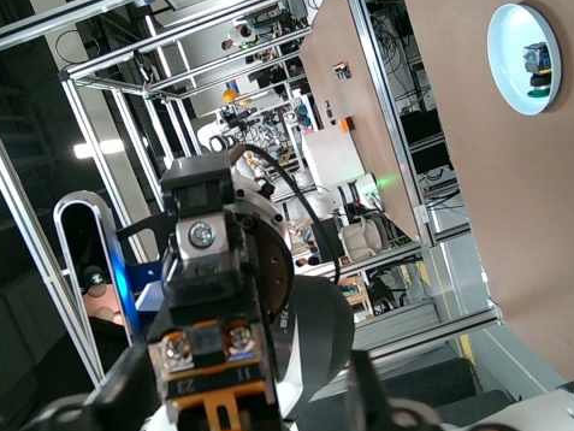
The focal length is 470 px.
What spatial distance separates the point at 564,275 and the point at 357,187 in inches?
77.67

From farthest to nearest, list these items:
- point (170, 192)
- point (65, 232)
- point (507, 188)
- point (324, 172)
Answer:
point (324, 172), point (507, 188), point (65, 232), point (170, 192)

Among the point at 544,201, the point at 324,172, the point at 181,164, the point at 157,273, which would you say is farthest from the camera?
the point at 324,172

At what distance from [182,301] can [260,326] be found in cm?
2.4

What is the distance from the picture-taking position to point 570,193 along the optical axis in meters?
0.781

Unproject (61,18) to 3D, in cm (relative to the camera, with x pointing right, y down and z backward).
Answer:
(-58.0, -50.8, -117.1)

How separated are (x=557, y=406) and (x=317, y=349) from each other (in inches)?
19.94

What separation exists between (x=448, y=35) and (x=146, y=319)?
3.229 ft

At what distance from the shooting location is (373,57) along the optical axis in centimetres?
182.6

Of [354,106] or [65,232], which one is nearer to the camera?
[65,232]

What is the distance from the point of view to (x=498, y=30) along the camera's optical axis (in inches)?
30.95

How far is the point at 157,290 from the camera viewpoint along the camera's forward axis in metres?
0.305

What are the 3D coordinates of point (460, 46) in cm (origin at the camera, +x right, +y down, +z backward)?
(37.5, -36.6, -99.4)

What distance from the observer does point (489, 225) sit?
1.198 m

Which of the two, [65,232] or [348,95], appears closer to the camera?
[65,232]

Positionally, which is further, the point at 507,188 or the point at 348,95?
the point at 348,95

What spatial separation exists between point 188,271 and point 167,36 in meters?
1.914

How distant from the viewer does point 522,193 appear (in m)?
0.950

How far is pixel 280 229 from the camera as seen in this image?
0.968ft

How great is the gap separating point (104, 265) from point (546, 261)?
93.2 centimetres

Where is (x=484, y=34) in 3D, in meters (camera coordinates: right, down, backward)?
(0.377, -0.347, -0.878)

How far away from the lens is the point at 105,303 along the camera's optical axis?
28.3 cm

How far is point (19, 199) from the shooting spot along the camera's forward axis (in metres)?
1.253
